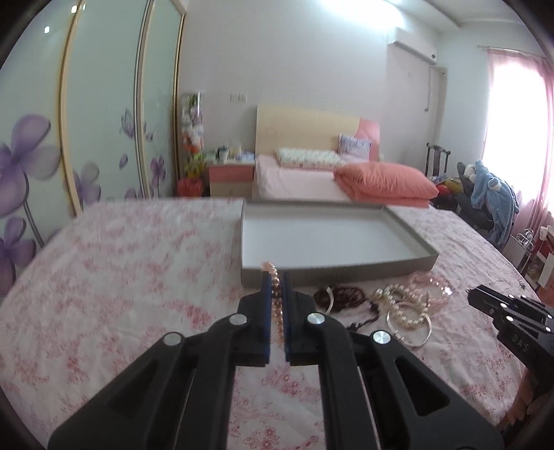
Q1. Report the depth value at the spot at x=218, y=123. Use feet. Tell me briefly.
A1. The depth is 6.6 feet.

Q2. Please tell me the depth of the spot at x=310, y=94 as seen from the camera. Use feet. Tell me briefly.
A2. Approximately 6.5 feet.

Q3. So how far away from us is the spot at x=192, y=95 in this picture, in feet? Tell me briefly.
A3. About 5.5 feet from the camera.

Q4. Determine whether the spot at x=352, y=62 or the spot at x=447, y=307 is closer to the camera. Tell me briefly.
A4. It looks like the spot at x=447, y=307 is nearer.

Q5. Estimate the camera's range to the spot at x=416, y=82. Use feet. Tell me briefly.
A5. It's about 6.3 feet away.

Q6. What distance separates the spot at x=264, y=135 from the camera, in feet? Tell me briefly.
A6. Close to 6.8 feet.

